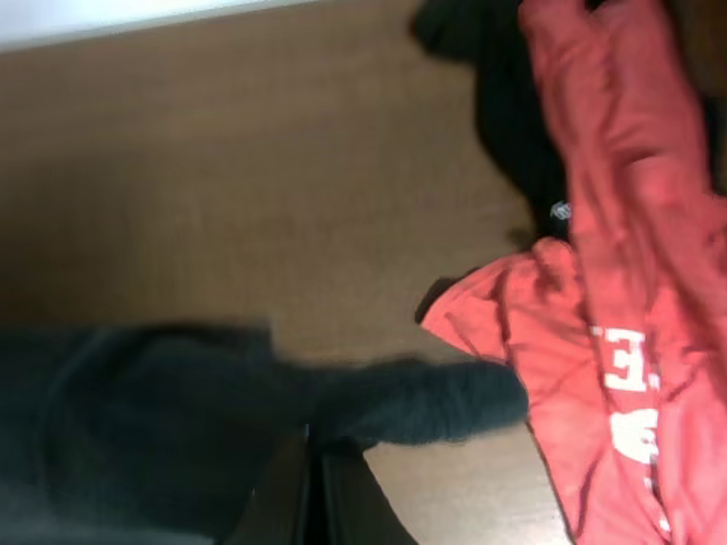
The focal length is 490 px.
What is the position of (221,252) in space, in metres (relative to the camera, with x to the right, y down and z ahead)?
(-0.139, -0.020, 0.471)

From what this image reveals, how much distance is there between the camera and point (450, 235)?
495 millimetres

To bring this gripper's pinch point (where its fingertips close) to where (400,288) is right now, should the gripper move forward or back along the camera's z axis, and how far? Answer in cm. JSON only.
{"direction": "forward", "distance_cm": 38.4}

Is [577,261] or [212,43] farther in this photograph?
[212,43]

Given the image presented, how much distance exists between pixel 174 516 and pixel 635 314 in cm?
41.6

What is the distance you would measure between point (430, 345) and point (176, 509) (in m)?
0.255

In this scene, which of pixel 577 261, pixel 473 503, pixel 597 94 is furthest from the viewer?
pixel 597 94

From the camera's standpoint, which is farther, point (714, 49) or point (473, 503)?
point (714, 49)

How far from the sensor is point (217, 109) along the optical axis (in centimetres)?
50.6

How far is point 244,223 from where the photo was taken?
1.575 feet

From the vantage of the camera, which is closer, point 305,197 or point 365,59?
point 305,197

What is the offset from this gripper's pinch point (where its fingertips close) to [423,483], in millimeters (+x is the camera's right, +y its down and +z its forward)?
(61, 151, 344)

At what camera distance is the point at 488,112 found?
1.717ft

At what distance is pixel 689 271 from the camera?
462mm

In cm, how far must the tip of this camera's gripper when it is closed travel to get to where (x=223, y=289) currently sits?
38.9

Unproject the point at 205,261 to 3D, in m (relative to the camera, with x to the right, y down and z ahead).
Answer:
(-0.155, -0.011, 0.467)

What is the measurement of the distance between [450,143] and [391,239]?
0.403 feet

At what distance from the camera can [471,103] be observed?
0.531m

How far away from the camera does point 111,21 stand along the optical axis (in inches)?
20.36

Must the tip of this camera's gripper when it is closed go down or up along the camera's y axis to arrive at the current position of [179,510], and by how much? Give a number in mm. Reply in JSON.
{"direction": "down", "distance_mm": 133}

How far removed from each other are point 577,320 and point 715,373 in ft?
0.386

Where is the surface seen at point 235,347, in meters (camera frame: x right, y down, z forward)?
(-0.120, 0.070, 0.451)

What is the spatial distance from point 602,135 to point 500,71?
0.122m

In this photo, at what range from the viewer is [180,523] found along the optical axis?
1.088 feet

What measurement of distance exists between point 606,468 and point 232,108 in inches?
19.43

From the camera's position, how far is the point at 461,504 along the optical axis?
438 millimetres

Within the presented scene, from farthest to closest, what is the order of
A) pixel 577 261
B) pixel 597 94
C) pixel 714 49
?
pixel 714 49
pixel 597 94
pixel 577 261
